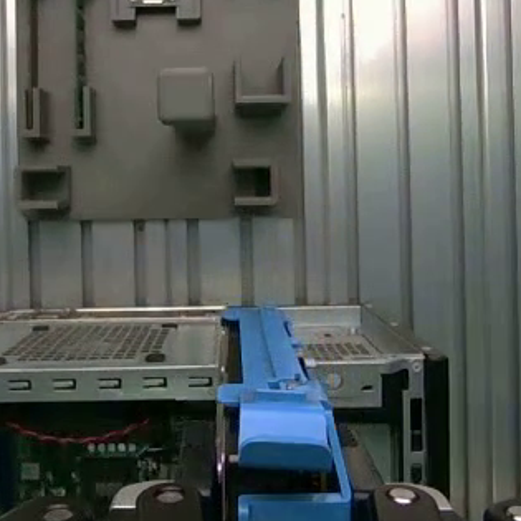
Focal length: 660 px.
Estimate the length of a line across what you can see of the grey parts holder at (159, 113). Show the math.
True size ~ 20.1 cm
Opposite edges: (18, 74), (298, 68)
Size in pixels = sqrt((298 - 18)**2 + (74 - 68)**2) = 280 px
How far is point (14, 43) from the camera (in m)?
0.49
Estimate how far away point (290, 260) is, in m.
0.49
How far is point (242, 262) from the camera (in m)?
0.49
